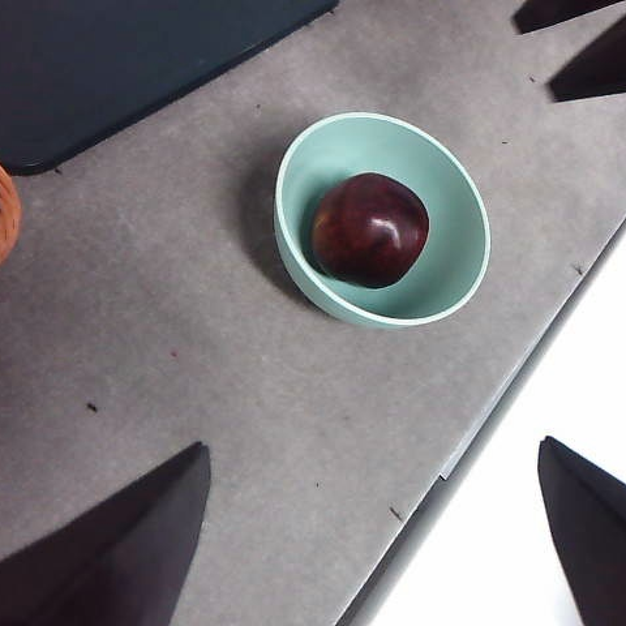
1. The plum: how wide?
Around 59 mm
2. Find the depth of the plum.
Around 295 mm
